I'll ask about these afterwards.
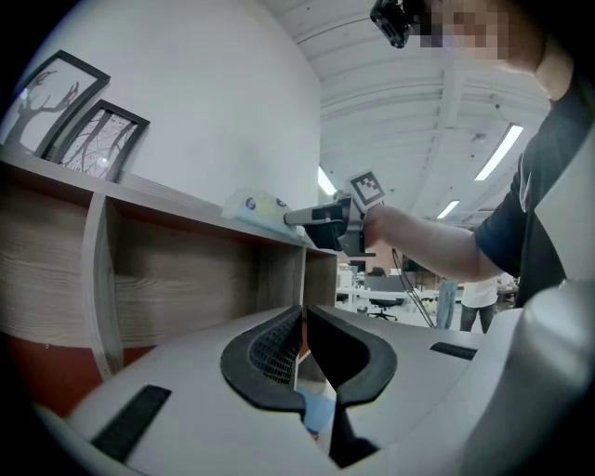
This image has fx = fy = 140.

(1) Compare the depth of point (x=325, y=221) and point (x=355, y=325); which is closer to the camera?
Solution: Point (x=355, y=325).
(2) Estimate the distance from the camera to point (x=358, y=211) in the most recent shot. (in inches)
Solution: 9.0 in.
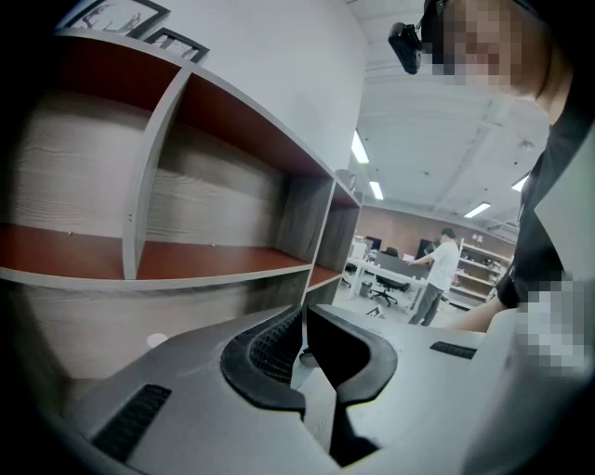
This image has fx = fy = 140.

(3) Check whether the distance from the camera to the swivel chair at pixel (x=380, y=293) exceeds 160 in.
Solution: Nope.
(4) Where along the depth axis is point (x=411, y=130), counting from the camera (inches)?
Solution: 56.2 in.
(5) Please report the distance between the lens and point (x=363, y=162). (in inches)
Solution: 84.0 in.
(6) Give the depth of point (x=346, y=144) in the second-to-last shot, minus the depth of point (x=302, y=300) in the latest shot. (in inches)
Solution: 57.5 in.
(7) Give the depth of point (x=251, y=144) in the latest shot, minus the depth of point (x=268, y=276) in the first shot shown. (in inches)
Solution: -4.6 in.
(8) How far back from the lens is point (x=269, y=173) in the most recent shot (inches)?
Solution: 12.6 in.
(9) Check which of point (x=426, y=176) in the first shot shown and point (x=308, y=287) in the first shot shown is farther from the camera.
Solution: Point (x=426, y=176) in the first shot shown.
